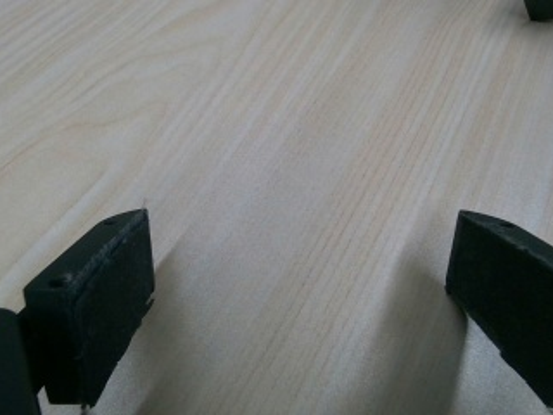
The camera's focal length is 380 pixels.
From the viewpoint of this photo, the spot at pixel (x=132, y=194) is 0.115 metres away.
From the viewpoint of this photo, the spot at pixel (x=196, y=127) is 0.128 metres away.
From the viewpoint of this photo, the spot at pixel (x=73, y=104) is 0.132 metres away.
